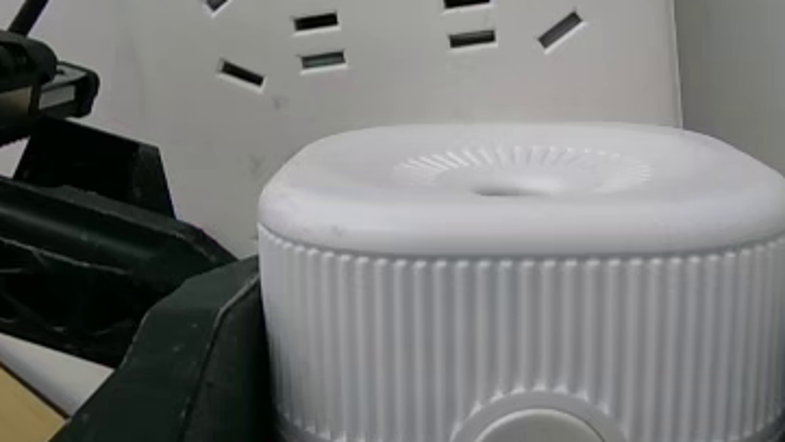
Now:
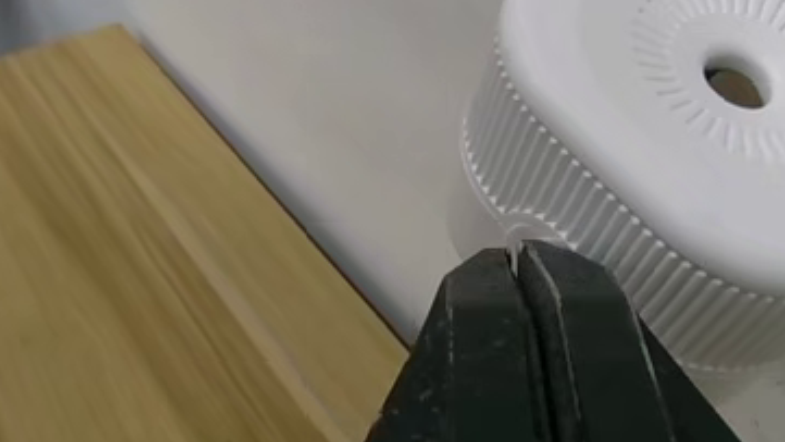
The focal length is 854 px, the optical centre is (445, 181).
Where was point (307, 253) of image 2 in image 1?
out of view
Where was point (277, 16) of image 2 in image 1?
hidden
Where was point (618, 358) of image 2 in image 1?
on the gripper
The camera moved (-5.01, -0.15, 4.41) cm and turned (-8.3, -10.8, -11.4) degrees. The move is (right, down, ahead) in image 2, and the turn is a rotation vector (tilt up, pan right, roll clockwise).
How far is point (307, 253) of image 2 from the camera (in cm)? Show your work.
Same point in image 1: out of view, so can't triangulate
Estimated depth ≈ 42.2 cm
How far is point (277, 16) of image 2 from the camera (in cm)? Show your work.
Same point in image 1: hidden, so can't triangulate
Estimated depth ≈ 43.3 cm
